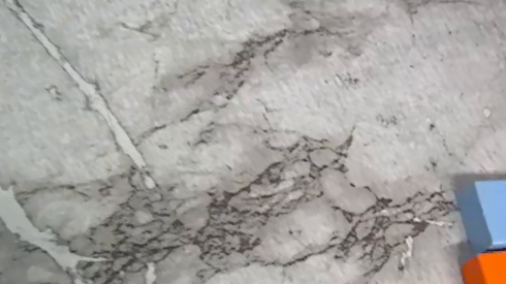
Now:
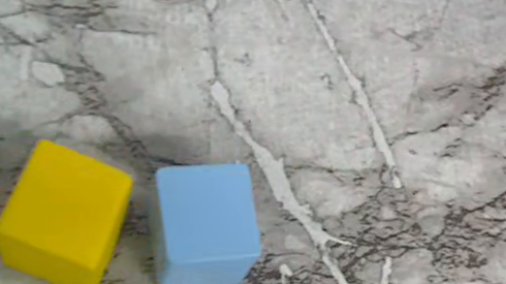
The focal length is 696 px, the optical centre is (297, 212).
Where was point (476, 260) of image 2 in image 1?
[248, 243]
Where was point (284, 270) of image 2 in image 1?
out of view
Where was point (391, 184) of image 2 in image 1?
[144, 185]
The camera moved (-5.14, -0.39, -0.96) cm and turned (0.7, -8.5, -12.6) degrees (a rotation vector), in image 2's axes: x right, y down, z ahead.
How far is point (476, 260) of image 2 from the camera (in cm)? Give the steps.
Same point in image 1: (248, 243)
Lens distortion: small
Corrected for the turn = (248, 243) rotated by (-0.7, 8.5, 12.6) degrees = (344, 251)
Parallax in x = 344 - 476 = -132 px
Pixels from centre = 344 - 297 = 47 px
Depth = (focal length · move right - pixels from centre · move ahead) / parallax = (696 · (-5.14) - 47 · (-0.96)) / (-132) = (-3577.44 - (-45.12)) / (-132) = -3532.32 / (-132) = 26.8 cm
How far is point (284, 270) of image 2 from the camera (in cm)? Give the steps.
Same point in image 1: out of view, so can't triangulate
Estimated depth ≈ 24.2 cm
